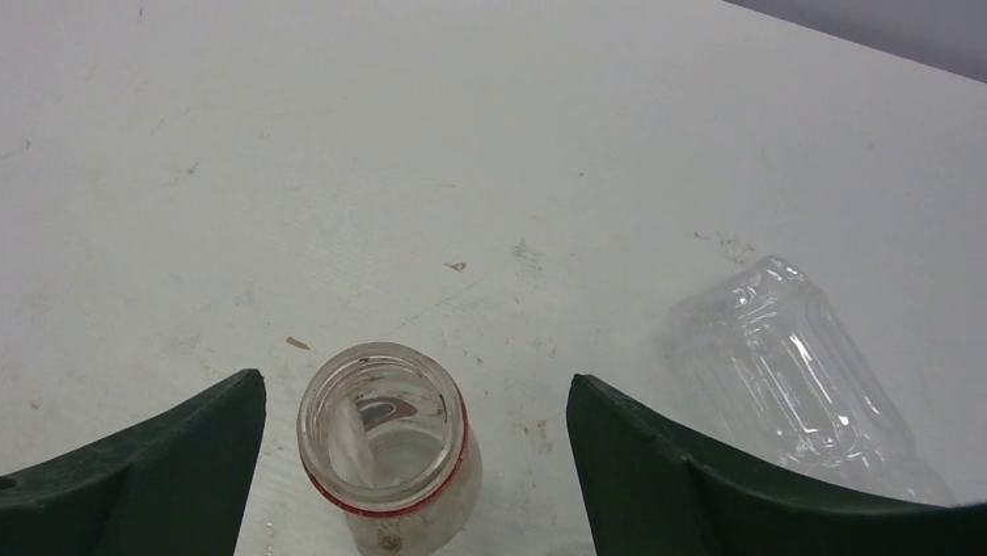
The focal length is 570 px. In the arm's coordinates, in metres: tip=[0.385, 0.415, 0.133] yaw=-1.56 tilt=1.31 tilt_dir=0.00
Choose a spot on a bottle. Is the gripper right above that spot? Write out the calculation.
Bottle: at (391, 455)
Where the gripper would land: (415, 383)
Offset right in the image ≈ -0.006 m
Offset up in the image ≈ -0.021 m
Image right, in the arm's axes = (cos(yaw), sin(yaw)) = (cos(-1.56), sin(-1.56)) = (0.011, -1.000)
Image up, in the arm's axes = (-sin(yaw), cos(yaw)) = (1.000, 0.011)
Move = offset right * image right + offset up * image up = -0.006 * (0.011, -1.000) + (-0.021) * (1.000, 0.011) = (-0.021, 0.006) m
New position = tip + move = (0.385, 0.415) + (-0.021, 0.006) = (0.364, 0.421) m
Length of the move = sqrt((-0.021)^2 + 0.006^2) = 0.022 m
Lined up (within 0.02 m)? 0.022 >= 0.02, so no
